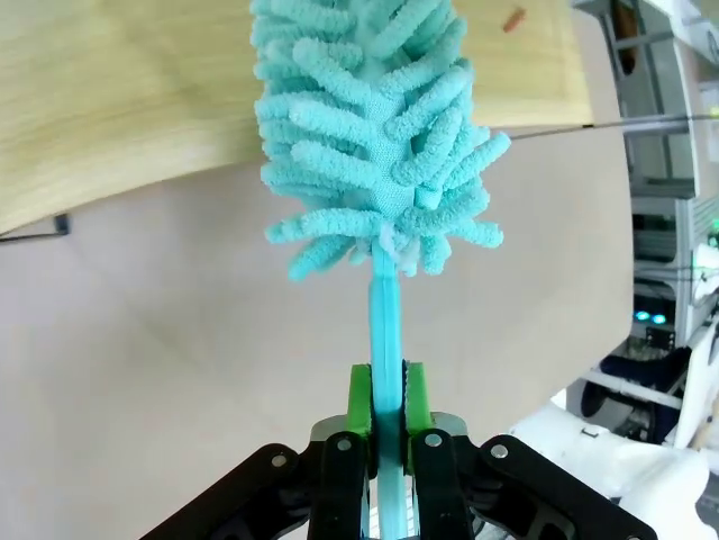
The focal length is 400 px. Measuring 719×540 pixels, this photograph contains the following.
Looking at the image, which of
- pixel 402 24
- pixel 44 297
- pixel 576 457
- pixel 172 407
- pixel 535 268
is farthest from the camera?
pixel 576 457

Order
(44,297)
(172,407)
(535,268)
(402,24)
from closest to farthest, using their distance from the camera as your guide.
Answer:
(402,24) → (44,297) → (172,407) → (535,268)

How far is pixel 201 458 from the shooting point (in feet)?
1.100

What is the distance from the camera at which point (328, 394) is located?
0.393 metres

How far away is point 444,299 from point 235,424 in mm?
260

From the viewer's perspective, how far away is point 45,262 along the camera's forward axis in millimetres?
249

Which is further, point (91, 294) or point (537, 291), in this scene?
point (537, 291)

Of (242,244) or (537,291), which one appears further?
(537,291)

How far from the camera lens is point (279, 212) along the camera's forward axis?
34.5 cm

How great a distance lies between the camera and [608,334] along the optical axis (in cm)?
67.2

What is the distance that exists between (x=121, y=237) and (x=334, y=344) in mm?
218

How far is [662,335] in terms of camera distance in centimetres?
127.7

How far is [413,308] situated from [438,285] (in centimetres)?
4.1

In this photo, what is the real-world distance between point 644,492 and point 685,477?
7.6 centimetres

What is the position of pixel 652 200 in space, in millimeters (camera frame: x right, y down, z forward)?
(978, -311, 1134)

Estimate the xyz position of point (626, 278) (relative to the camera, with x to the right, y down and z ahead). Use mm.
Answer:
(510, -26, 689)

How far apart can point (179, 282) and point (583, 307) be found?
0.597 m

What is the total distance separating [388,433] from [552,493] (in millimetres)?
55

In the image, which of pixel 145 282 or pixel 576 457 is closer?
pixel 145 282

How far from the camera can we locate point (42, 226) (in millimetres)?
244

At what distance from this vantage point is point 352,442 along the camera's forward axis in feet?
0.331

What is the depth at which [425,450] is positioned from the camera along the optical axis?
0.321 feet

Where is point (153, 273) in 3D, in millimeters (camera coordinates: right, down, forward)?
(-174, -14, 298)
